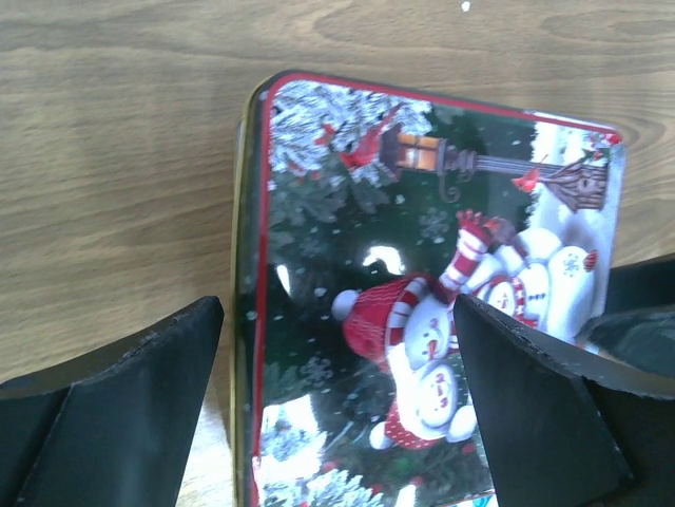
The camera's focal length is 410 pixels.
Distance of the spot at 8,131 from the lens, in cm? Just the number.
14.7
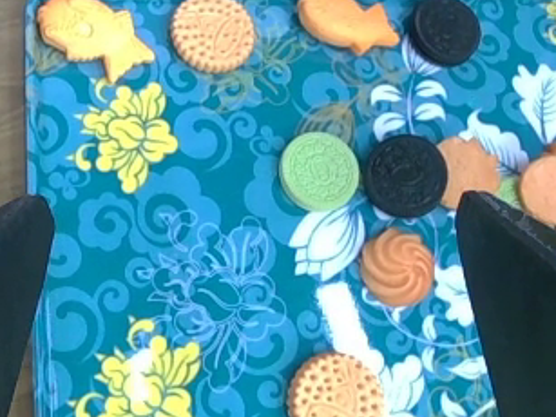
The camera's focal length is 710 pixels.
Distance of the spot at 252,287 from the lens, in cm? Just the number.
36.6
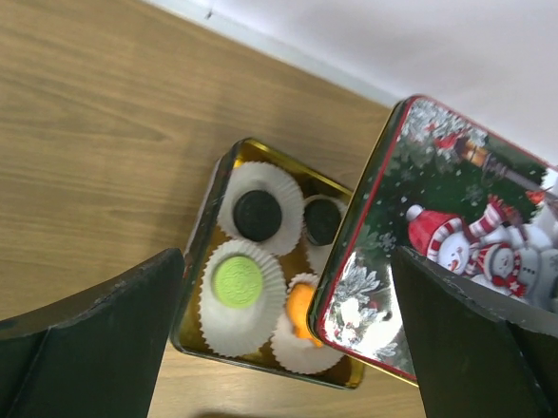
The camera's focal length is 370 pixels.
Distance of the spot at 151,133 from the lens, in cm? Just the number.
31.5
